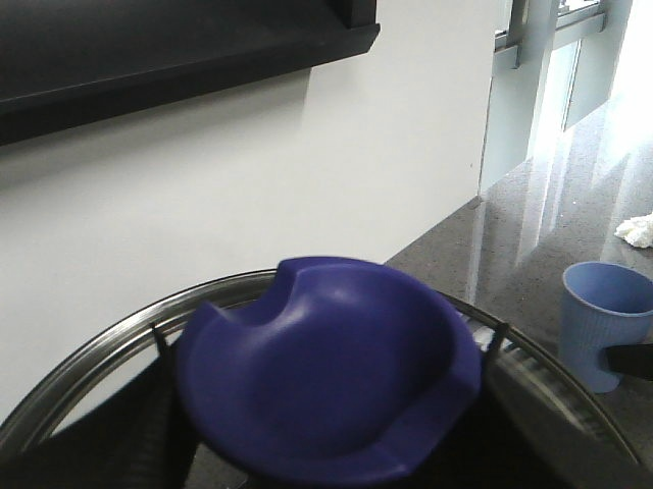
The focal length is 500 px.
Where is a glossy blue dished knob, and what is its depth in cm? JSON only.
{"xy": [327, 382], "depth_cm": 9.6}
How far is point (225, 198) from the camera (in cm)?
43.7
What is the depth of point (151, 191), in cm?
37.9
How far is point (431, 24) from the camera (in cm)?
59.1
